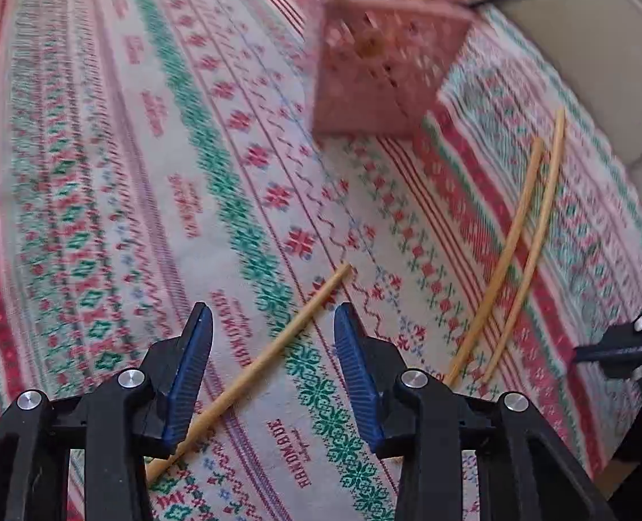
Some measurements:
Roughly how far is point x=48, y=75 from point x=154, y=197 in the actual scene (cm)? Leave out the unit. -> 15.9
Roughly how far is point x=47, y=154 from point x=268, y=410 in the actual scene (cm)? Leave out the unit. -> 20.9
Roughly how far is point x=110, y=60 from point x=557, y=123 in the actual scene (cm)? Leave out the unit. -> 36.9
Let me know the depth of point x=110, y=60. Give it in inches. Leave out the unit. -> 7.6
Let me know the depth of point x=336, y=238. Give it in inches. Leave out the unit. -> 7.4
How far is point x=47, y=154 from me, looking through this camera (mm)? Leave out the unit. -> 171
